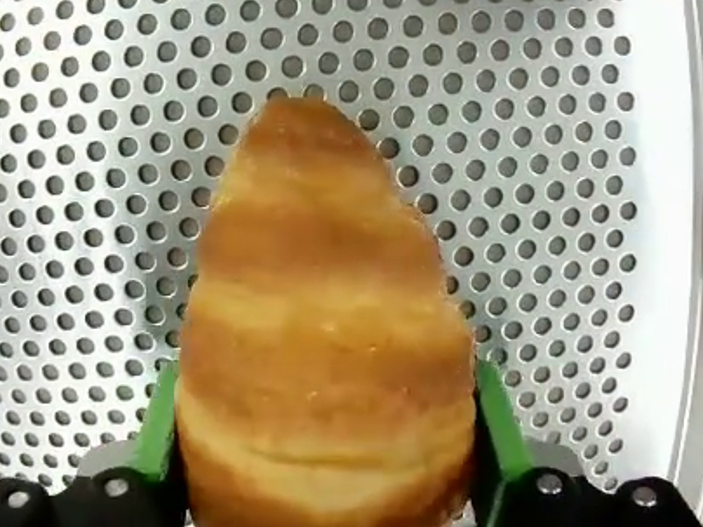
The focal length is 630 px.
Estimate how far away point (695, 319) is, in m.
0.156
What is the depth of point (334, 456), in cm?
9.6
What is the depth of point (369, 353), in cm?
10.0
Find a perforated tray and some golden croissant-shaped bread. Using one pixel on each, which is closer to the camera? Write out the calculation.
Perforated tray: at (20, 73), depth ≈ 14.1 cm
Golden croissant-shaped bread: at (324, 404), depth ≈ 9.7 cm
Compare the depths: 9.7 < 14.1
Closer: golden croissant-shaped bread
